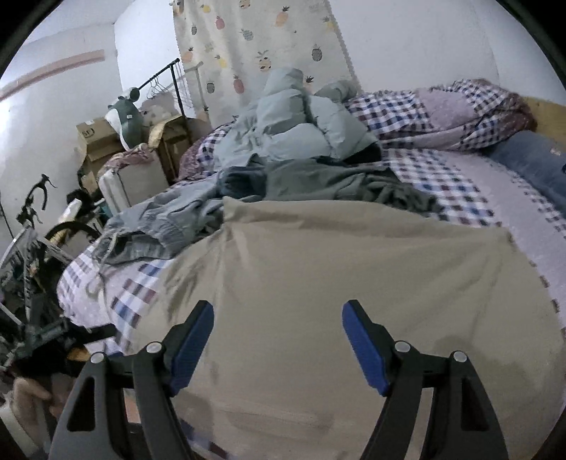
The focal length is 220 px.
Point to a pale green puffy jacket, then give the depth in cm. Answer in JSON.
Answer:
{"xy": [294, 120], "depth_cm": 58.6}

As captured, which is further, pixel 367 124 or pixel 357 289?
pixel 367 124

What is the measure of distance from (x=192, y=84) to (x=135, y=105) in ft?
1.89

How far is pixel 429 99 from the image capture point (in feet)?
1.89

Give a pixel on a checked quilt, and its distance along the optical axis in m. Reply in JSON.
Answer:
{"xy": [443, 109], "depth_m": 0.546}

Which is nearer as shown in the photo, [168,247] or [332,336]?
[332,336]

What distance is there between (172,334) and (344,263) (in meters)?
0.21

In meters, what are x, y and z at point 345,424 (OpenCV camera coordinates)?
(0.047, 0.125, 0.109)

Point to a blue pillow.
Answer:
(533, 163)

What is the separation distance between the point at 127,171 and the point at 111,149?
0.47 metres

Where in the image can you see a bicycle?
(32, 248)

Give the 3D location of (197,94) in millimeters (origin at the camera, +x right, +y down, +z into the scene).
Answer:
(-637, -1176, 1300)

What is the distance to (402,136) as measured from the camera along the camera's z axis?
2.175 feet

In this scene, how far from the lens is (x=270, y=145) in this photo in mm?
592

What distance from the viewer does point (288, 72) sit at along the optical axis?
0.61m

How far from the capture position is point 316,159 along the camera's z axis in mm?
506

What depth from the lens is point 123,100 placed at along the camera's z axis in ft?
3.59

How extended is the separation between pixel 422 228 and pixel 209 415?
1.101 ft

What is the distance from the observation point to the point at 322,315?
0.20 meters

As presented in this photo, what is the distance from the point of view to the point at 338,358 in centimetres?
15.9

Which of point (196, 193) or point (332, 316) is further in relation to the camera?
point (196, 193)
